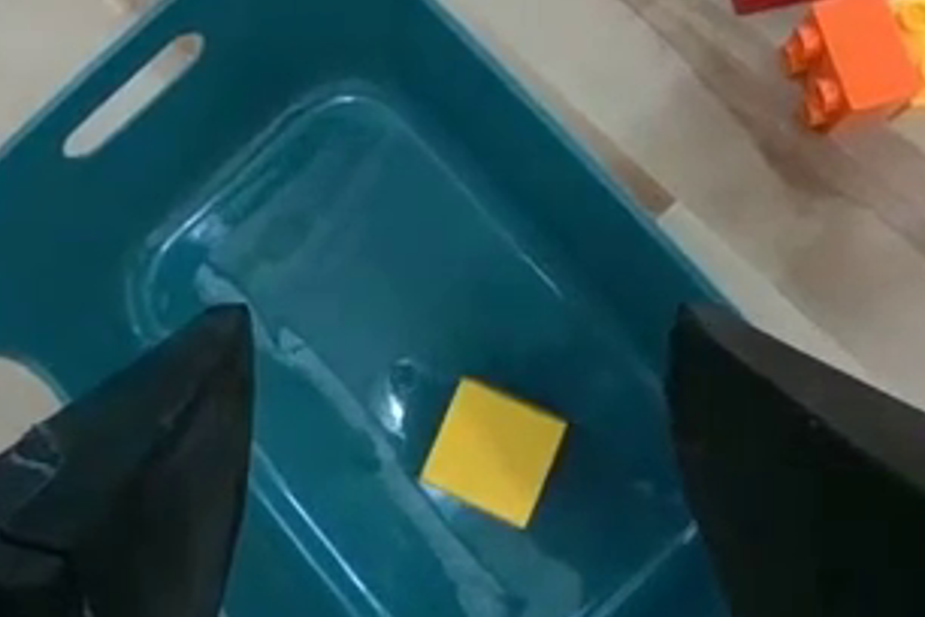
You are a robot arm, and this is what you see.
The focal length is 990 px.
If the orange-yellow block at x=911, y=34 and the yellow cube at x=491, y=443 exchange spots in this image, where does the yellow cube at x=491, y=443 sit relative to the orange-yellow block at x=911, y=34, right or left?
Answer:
right
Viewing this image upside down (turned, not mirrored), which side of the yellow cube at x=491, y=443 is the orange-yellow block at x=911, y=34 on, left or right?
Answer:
left
